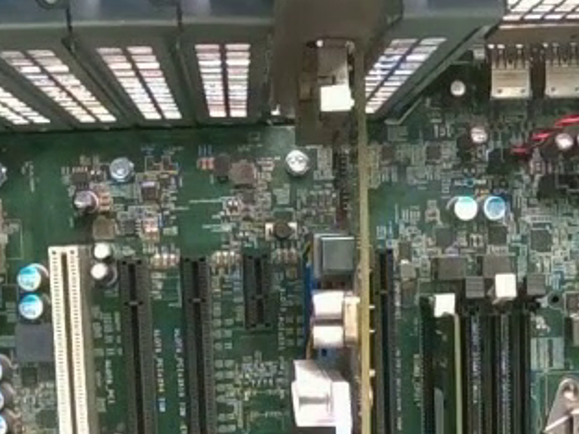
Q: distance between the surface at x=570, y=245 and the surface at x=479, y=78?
2.6 inches

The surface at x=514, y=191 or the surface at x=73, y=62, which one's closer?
the surface at x=73, y=62

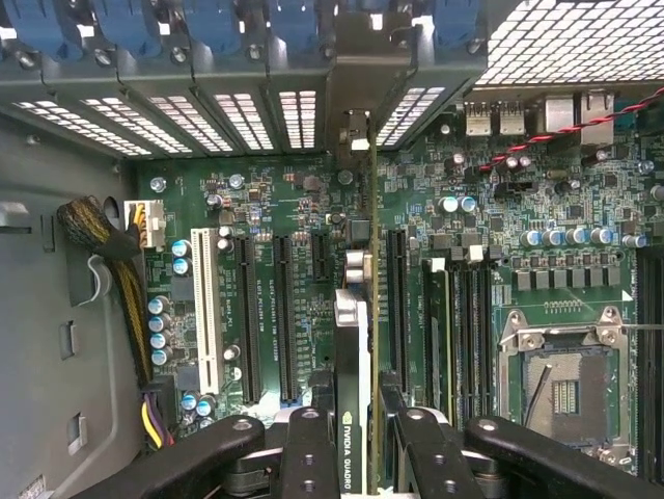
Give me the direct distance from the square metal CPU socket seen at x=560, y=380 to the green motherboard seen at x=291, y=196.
7.3 inches

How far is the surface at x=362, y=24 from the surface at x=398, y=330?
6.3 inches

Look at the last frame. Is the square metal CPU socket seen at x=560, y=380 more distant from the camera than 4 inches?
yep

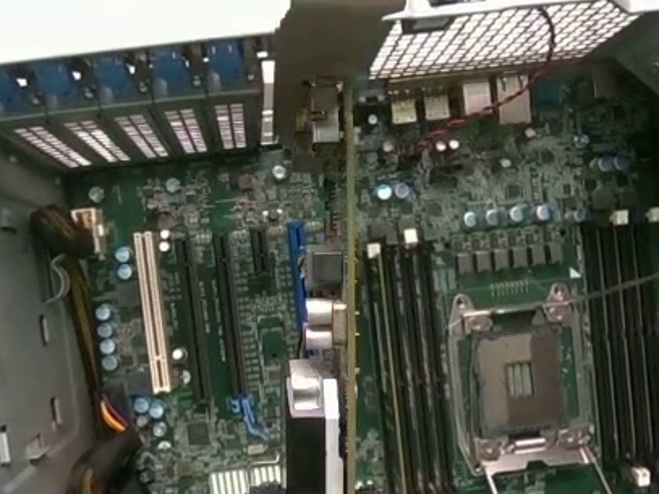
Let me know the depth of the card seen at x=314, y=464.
5.0 inches

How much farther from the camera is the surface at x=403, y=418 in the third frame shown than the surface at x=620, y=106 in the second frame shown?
5.5 inches

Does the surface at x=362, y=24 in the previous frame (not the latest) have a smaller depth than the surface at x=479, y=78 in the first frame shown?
yep

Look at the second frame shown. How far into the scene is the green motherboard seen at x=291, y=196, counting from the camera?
8.8 inches

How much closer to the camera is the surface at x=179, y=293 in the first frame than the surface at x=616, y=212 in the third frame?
4.4 inches

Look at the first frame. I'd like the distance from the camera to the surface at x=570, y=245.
10.0 inches

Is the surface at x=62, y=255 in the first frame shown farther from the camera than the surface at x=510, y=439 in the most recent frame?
nope

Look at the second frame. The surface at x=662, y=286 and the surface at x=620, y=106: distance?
4.1 inches

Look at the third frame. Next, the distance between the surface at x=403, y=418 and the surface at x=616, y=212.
6.3 inches

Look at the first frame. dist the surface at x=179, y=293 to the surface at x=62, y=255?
1.6 inches

